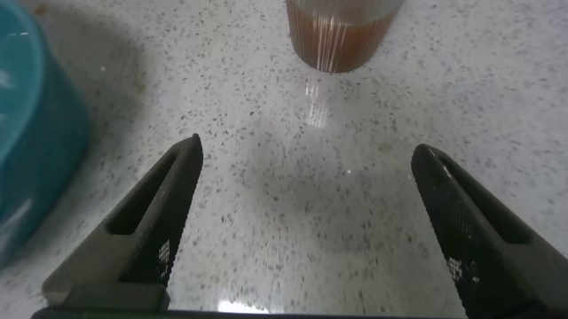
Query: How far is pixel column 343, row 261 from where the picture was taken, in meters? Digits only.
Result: 0.191
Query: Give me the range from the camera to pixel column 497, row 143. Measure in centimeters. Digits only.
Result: 20.3
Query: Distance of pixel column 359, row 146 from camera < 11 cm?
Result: no
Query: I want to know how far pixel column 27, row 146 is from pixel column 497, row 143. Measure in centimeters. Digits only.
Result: 28.7
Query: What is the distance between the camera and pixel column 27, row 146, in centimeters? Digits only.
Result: 14.2
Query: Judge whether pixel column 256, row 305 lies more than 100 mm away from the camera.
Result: yes
